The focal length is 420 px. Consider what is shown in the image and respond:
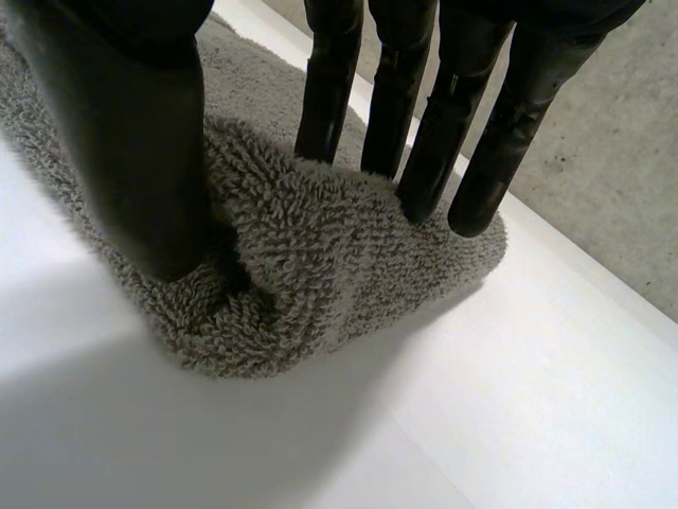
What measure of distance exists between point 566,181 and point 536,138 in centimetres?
7.3

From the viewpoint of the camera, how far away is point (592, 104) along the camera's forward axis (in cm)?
53.8

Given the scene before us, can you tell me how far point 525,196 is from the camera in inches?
23.63

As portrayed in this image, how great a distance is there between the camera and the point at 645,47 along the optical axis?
0.500 meters

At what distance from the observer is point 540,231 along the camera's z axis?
52.7cm

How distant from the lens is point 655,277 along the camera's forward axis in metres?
0.533

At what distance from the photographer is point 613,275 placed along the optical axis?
0.556 meters

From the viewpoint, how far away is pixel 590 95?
1.765 ft

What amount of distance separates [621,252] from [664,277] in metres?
0.056

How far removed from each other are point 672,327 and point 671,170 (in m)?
0.191

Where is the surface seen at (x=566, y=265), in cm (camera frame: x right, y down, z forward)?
(26.7, 1.7, 47.9)

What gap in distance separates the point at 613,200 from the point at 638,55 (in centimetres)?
17.7

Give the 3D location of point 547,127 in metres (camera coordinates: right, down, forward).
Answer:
(0.292, -0.169, 0.570)

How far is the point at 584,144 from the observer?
551 mm

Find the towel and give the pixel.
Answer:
(285, 277)
